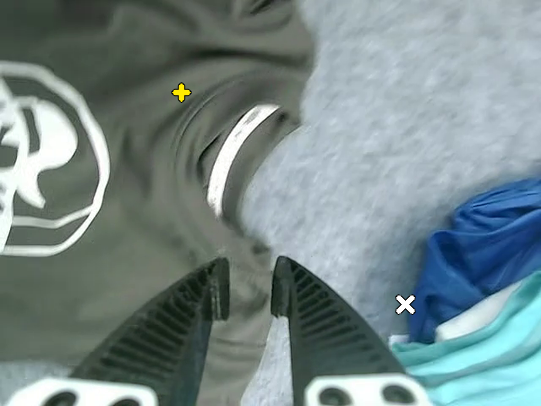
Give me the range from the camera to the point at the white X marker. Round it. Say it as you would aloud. twenty-six centimetres
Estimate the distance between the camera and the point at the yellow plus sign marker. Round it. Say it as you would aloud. twenty-three centimetres
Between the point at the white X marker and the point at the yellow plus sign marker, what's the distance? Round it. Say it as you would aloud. twenty centimetres
